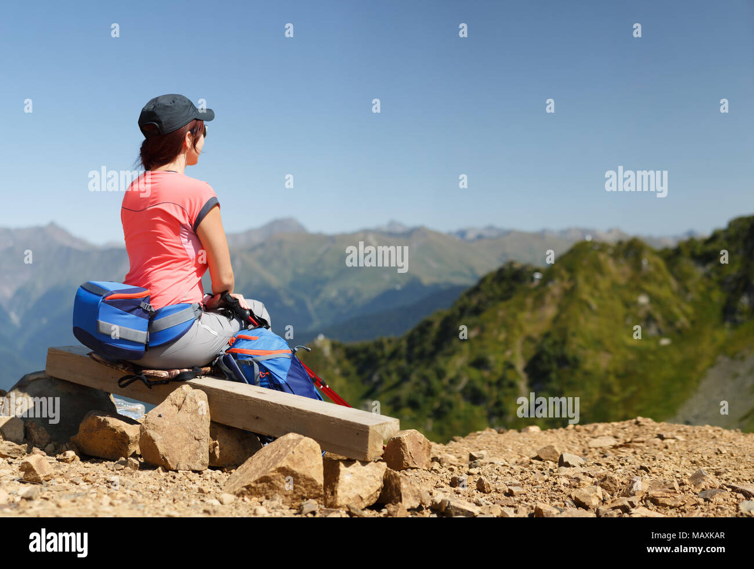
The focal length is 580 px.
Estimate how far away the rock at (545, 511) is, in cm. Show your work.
Edges: (533, 511), (560, 511)
Actual size ≈ 22.8 cm
Apparent size = 560 - 533 = 27 px
Distance from the camera = focal length × actual size / apparent size = 580 × 22.8 / 27 = 489.8 cm
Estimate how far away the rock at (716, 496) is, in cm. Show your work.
Edges: (698, 496), (729, 496)
Actual size ≈ 31.0 cm
Apparent size = 729 - 698 = 31 px
Distance from the camera = focal length × actual size / apparent size = 580 × 31.0 / 31 = 580.0 cm
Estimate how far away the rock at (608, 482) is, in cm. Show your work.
Edges: (602, 478), (619, 490)
Actual size ≈ 22.2 cm
Apparent size = √((619 - 602)² + (490 - 478)²) = 21 px
Distance from the camera = focal length × actual size / apparent size = 580 × 22.2 / 21 = 613.1 cm
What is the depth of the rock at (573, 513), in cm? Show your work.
Edges: (556, 516), (596, 516)
Actual size ≈ 35.0 cm
Apparent size = 596 - 556 = 40 px
Distance from the camera = focal length × actual size / apparent size = 580 × 35.0 / 40 = 507.5 cm
